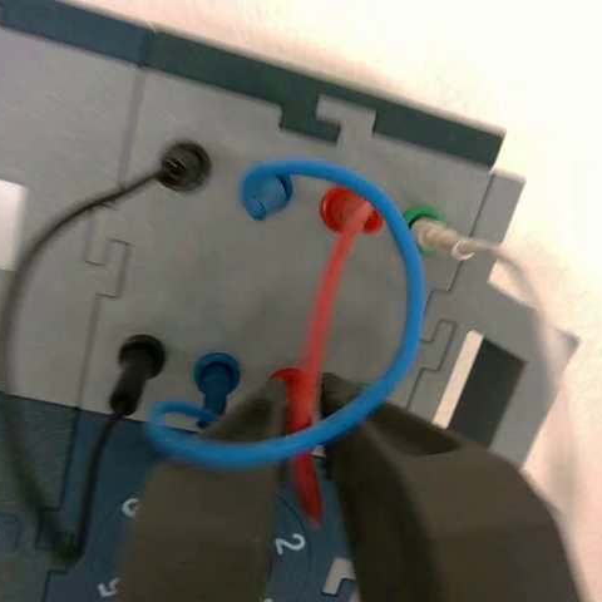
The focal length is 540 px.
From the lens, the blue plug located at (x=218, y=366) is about 6 inches away.
